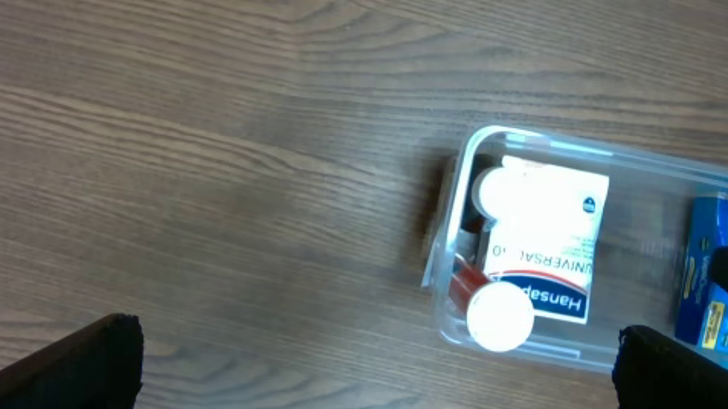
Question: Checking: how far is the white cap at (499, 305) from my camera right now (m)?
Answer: around 0.245 m

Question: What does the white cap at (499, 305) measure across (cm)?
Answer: around 3.3 cm

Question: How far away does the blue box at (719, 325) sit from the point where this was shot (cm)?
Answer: around 35.9 cm

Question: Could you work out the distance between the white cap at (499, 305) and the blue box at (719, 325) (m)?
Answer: around 0.227 m

